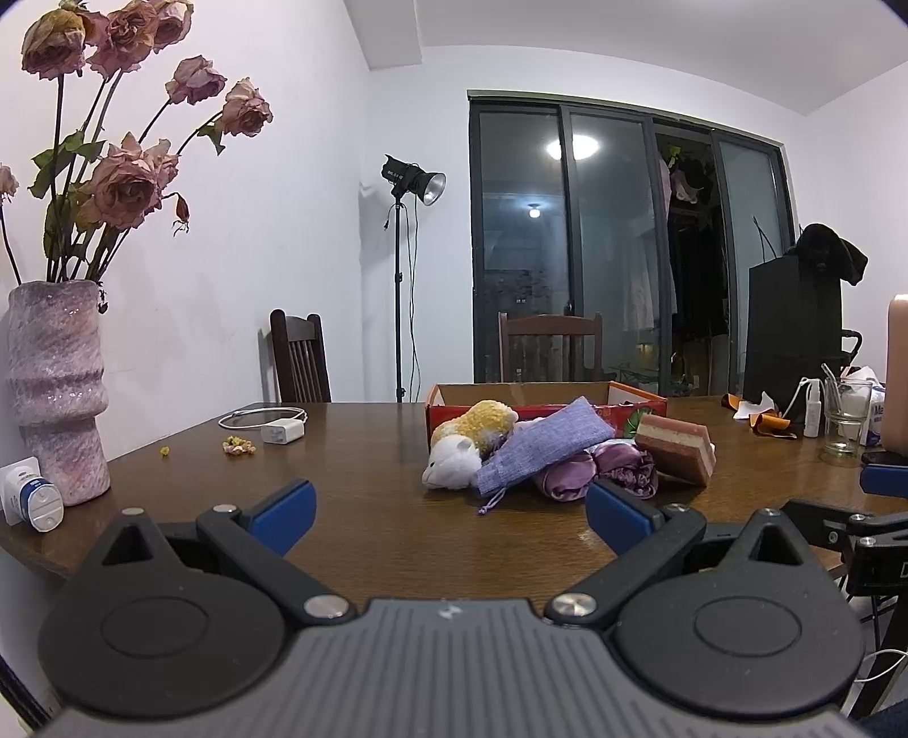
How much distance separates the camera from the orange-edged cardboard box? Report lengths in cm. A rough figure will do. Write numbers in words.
seventy-three centimetres
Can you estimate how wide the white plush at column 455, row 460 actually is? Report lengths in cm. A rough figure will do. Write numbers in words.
five centimetres
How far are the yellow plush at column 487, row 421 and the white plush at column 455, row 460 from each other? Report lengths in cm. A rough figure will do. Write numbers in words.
seven centimetres
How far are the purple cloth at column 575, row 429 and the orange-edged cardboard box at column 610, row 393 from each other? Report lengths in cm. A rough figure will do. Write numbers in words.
thirty-eight centimetres
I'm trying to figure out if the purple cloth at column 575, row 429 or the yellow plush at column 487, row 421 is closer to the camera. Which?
the purple cloth
